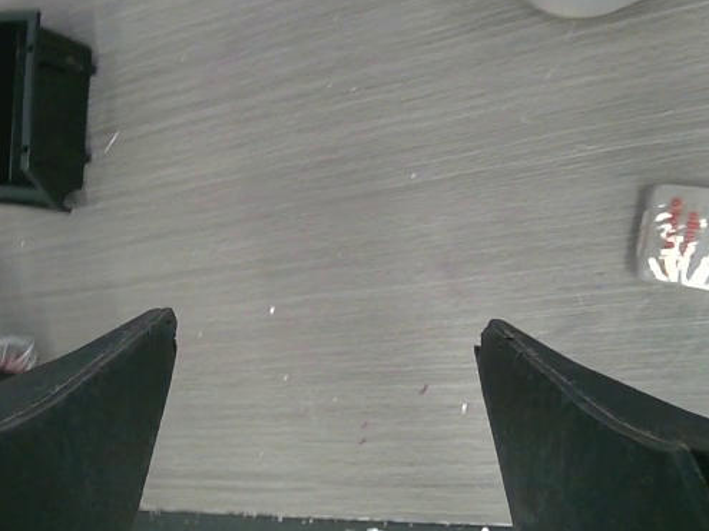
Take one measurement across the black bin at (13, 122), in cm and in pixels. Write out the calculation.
Actual size ≈ 18.2 cm
Edges: (9, 202), (20, 12)
Size in pixels = √((20 - 9)² + (202 - 12)²) = 190 px
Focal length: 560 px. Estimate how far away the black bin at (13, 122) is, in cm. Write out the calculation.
Distance from the camera = focal length · actual size / size in pixels = 560 · 18.2 / 190 = 53.6 cm
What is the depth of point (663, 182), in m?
0.402
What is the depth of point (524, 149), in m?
0.433
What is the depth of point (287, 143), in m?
0.499
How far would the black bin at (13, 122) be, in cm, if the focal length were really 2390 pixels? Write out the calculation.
Distance from the camera = focal length · actual size / size in pixels = 2390 · 18.2 / 190 = 228.9 cm
